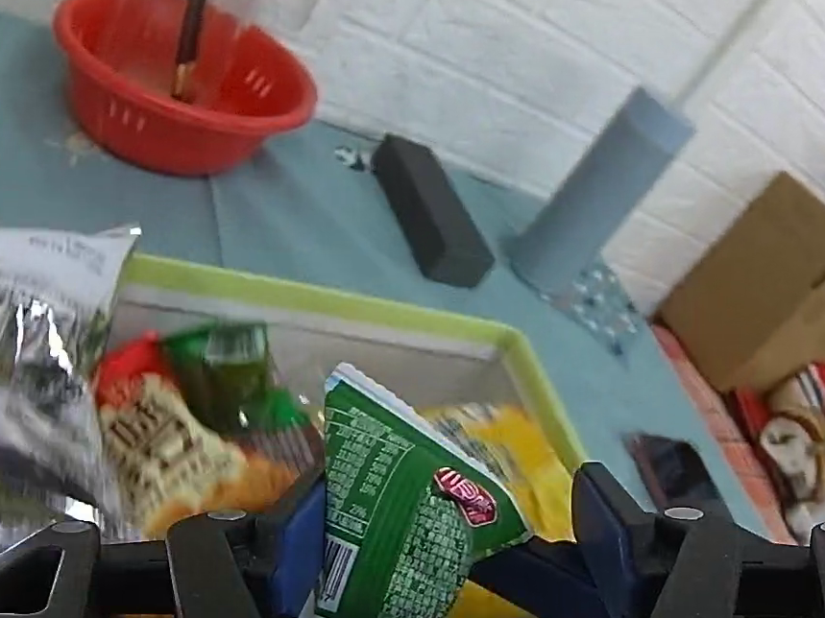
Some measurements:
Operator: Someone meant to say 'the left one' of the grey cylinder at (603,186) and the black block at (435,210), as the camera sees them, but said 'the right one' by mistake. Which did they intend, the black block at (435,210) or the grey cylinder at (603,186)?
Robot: the black block
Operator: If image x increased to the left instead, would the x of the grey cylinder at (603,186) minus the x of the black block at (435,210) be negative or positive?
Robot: negative
